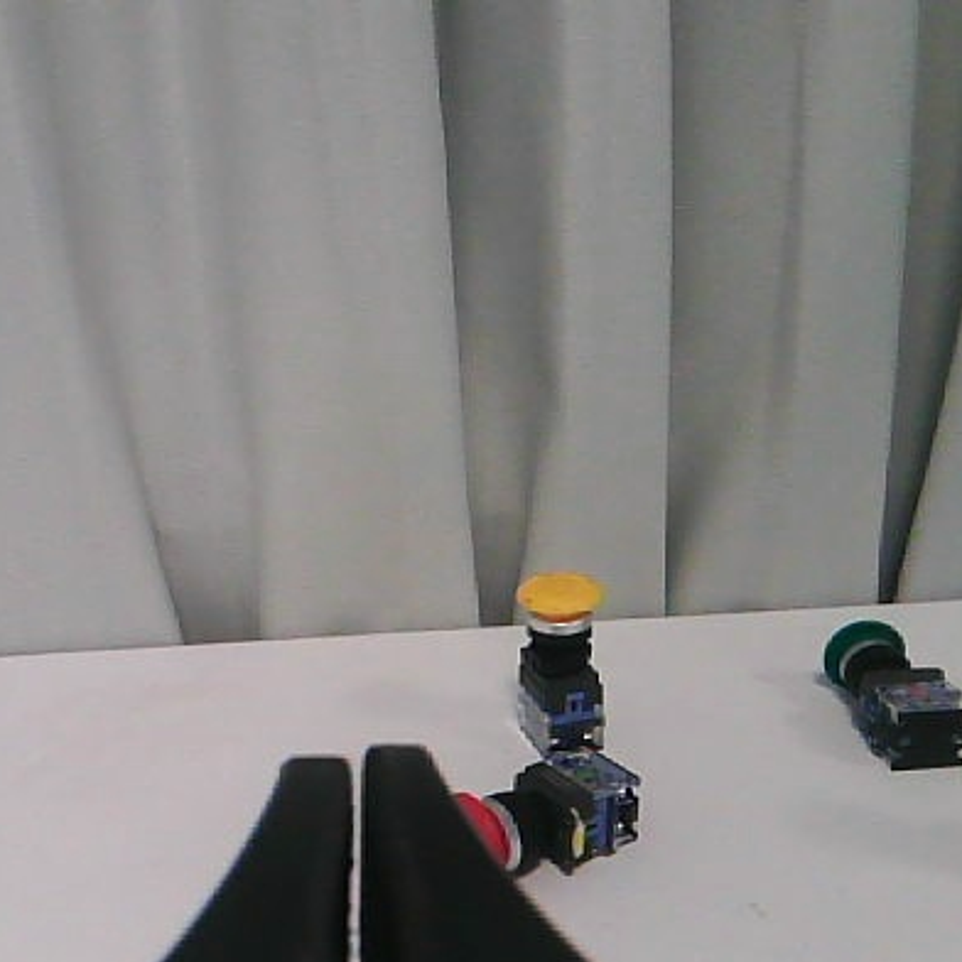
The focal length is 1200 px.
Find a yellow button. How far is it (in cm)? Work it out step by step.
Pixel: (553, 595)
Edges: (519, 597), (602, 597)
Apparent span = 602 - 519 = 83 px
Real span ~ 3.6 cm
Depth = focal length * real span / apparent span = 1200 * 3.6 / 83 = 52.0 cm
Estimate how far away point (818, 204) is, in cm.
58.1
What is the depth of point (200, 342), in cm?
63.3
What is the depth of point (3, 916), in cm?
46.6
